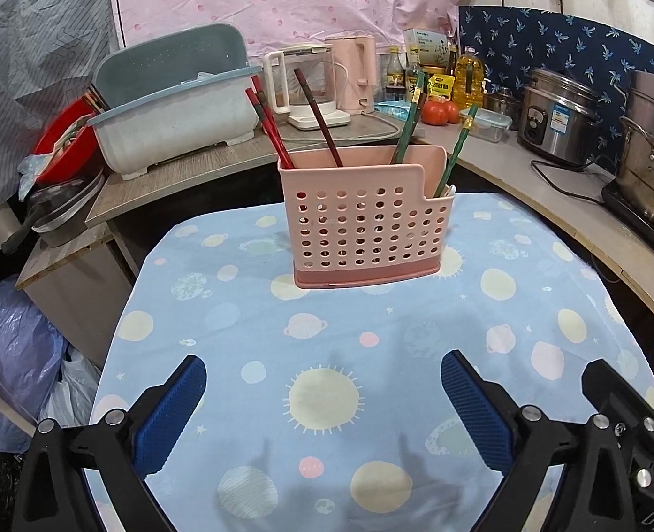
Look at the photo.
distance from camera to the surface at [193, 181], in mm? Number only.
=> 491
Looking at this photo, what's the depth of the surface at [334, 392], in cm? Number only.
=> 24.0
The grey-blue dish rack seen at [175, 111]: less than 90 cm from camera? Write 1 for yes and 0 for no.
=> 1
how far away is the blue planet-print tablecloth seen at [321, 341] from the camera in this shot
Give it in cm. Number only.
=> 28.2
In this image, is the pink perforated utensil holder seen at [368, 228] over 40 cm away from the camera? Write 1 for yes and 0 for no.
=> 0
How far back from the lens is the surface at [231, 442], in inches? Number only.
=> 8.0
